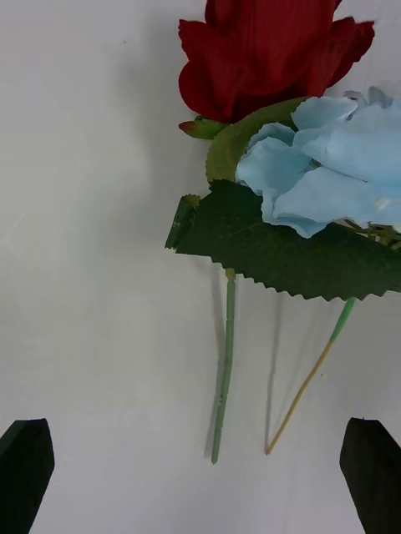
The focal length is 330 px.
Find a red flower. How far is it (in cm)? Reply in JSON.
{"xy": [267, 54], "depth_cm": 13.0}
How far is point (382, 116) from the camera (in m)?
0.115
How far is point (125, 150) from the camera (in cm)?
18.3
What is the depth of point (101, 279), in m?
0.203
